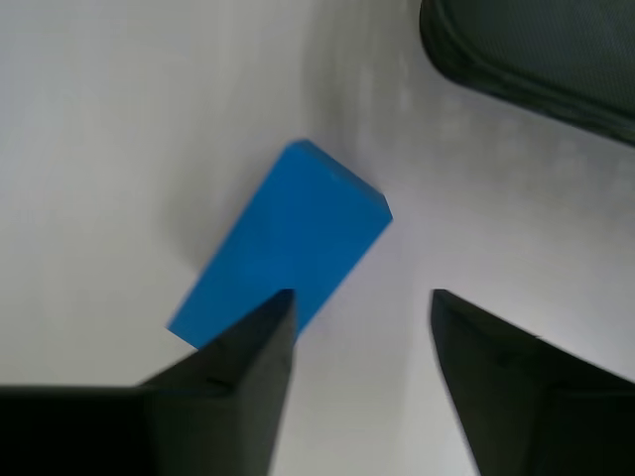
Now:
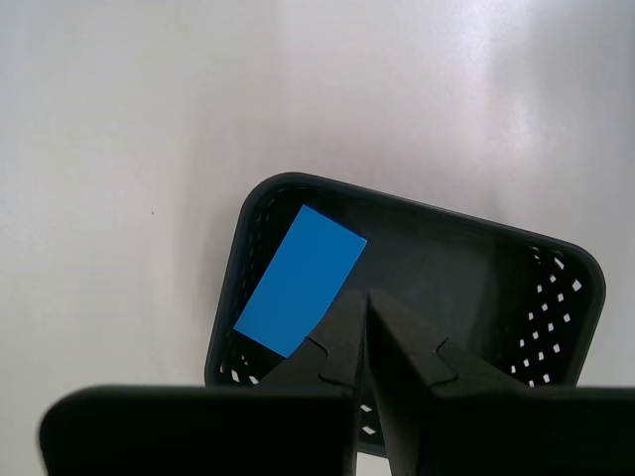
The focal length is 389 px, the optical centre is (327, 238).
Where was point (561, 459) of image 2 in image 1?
on the gripper
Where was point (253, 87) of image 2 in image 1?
out of view
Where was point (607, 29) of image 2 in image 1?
out of view
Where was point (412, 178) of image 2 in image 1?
out of view
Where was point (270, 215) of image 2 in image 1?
out of view
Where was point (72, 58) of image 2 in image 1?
out of view
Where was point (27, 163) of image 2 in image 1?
out of view
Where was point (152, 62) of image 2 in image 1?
out of view
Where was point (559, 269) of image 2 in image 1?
out of view
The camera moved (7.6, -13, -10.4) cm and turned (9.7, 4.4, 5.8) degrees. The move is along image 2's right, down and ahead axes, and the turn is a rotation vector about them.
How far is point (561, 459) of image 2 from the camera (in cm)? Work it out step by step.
In image 1: it moves with the camera, so can't triangulate
Depth by eye ≈ 3.6 cm
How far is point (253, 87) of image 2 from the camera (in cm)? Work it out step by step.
In image 1: out of view, so can't triangulate
Depth by eye ≈ 24.8 cm
